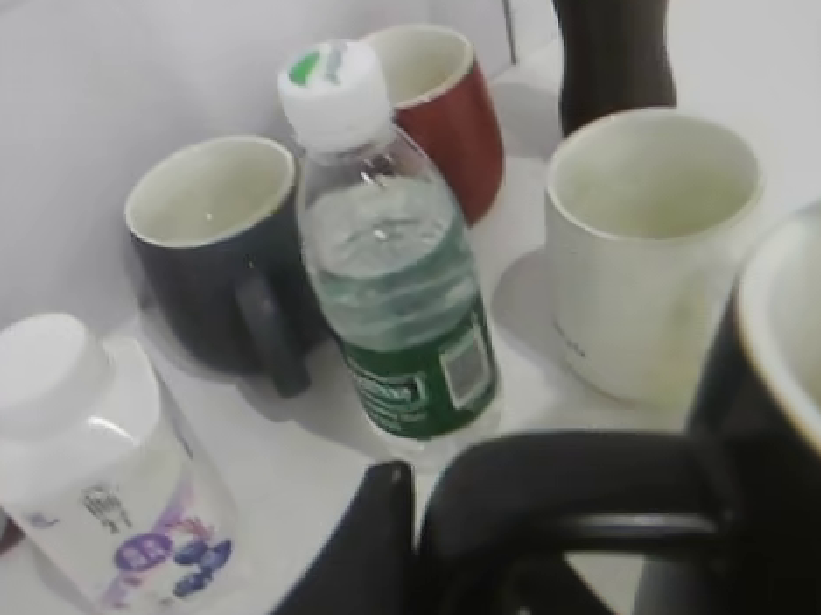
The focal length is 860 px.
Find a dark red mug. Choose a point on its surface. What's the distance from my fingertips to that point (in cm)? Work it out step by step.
Where the fingertips would meet: pixel (432, 523), depth ~ 12.0 cm
Dark red mug: pixel (443, 106), depth ~ 41.2 cm
Ahead = object depth - fingertip depth = 41.2 - 12.0 = 29.2 cm
Right of the fingertips ~ 1.1 cm
Down from the fingertips ~ -12.3 cm
Distance = sqrt(ahead**2 + right**2 + down**2) = sqrt(29.2**2 + 1.1**2 + (-12.3)**2) = 31.7 cm
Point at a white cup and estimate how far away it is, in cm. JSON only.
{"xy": [648, 247], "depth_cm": 30.2}
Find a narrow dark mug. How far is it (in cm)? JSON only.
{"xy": [216, 247], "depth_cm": 35.3}
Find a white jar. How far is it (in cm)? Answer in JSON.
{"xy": [93, 466], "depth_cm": 27.0}
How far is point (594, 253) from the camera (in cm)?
31.6
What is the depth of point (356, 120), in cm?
25.6
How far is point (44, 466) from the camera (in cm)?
26.8
